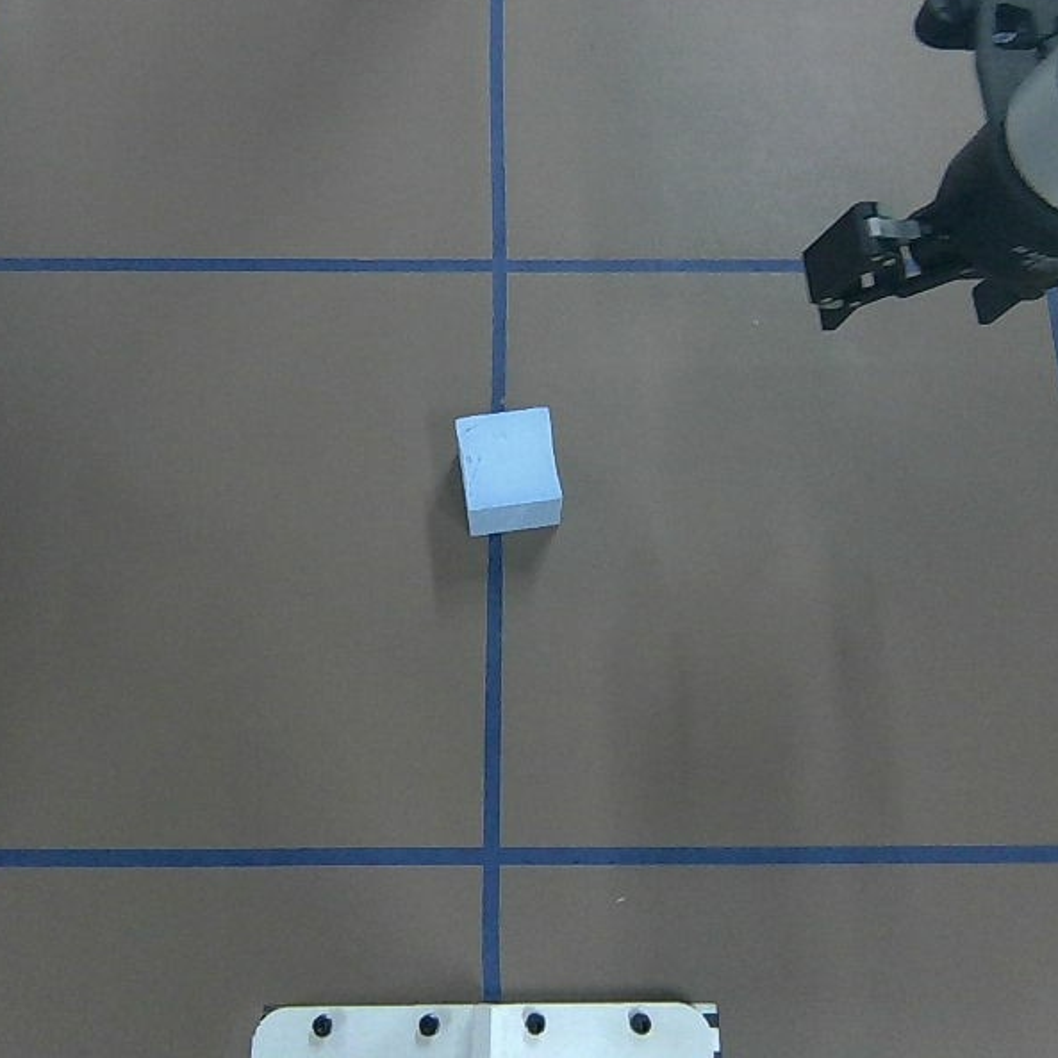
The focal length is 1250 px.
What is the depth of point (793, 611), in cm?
81.6
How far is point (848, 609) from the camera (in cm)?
81.7
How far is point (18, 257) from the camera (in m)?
0.897
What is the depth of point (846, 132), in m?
0.941
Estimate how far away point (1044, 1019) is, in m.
0.729
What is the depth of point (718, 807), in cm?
76.8
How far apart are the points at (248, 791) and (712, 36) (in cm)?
64.9
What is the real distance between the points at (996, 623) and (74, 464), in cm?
62.2
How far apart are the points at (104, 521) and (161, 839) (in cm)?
20.7
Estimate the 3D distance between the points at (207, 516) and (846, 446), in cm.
43.4
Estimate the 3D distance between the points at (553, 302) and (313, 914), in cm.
43.2
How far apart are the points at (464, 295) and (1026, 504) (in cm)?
41.2
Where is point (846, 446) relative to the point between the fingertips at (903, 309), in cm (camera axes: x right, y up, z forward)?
1.2, -8.0, 16.9
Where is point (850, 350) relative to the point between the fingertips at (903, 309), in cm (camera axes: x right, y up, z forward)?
2.1, -1.2, 19.6
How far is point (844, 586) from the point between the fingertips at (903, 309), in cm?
21.8
